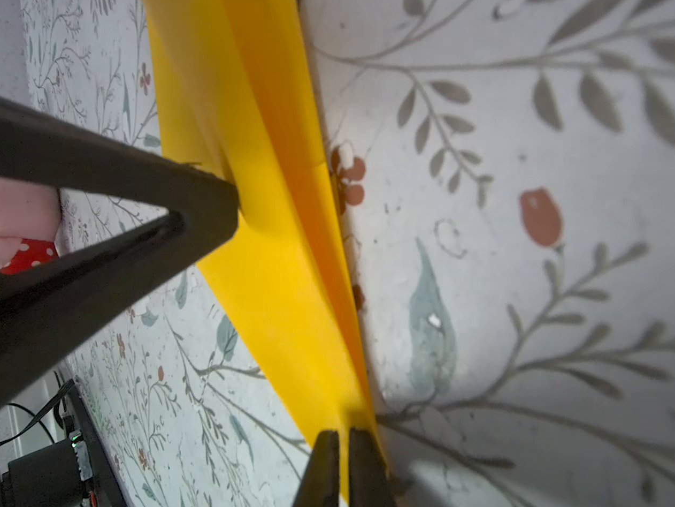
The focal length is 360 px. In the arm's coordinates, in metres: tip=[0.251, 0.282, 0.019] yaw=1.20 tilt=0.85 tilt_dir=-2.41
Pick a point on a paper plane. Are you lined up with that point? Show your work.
Paper plane: pixel (268, 247)
Where the gripper would land if it went straight down: (359, 441)
Offset right in the picture ≈ -0.033 m
Offset up in the picture ≈ 0.048 m
Picture right, in the arm's axes = (cos(yaw), sin(yaw)) = (cos(1.20), sin(1.20)) = (0.362, 0.932)
Picture up, in the arm's axes = (-sin(yaw), cos(yaw)) = (-0.932, 0.362)
Move = offset right * picture right + offset up * picture up = -0.033 * (0.362, 0.932) + 0.048 * (-0.932, 0.362) = (-0.057, -0.013) m
Goal = tip + move = (0.251, 0.282) + (-0.057, -0.013) = (0.194, 0.269) m
Length of the move = sqrt((-0.057)^2 + (-0.013)^2) = 0.058 m
Lined up (within 0.02 m)? 0.058 >= 0.02, so no
